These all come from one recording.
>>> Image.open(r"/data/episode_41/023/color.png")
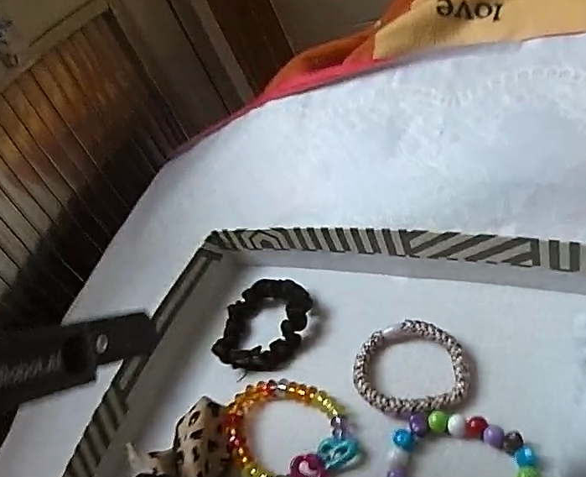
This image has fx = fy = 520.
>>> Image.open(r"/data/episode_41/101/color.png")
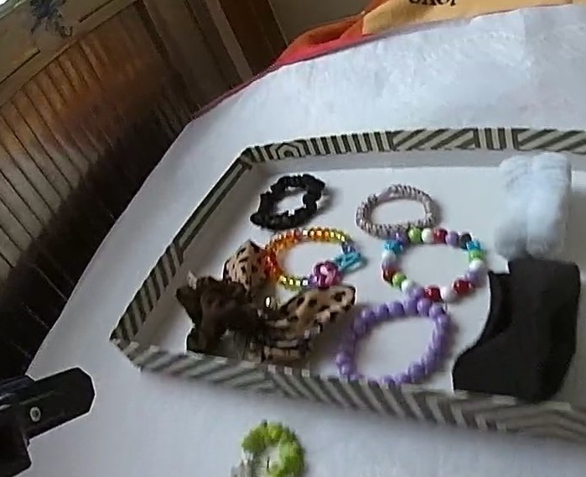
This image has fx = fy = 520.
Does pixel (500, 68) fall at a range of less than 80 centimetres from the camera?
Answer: Yep.
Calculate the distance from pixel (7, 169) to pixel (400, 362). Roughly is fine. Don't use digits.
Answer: Fifty-two centimetres.
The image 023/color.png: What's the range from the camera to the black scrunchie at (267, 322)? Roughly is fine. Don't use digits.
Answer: Thirty-two centimetres.
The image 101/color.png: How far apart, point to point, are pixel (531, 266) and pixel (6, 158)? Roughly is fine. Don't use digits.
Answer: Fifty-seven centimetres.
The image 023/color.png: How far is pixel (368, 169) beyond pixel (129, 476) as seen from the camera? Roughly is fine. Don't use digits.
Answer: Eight centimetres.
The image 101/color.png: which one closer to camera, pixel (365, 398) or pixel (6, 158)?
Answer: Pixel (365, 398).
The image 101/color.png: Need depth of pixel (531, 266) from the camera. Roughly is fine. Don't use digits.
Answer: Twenty-six centimetres.
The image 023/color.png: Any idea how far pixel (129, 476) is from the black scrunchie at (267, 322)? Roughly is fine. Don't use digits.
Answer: Thirteen centimetres.
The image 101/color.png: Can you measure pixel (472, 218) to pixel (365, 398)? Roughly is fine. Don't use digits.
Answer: Sixteen centimetres.
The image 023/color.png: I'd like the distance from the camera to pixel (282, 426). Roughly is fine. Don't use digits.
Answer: Twenty-five centimetres.
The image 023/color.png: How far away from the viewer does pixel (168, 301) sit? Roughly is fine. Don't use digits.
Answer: Thirty-three centimetres.
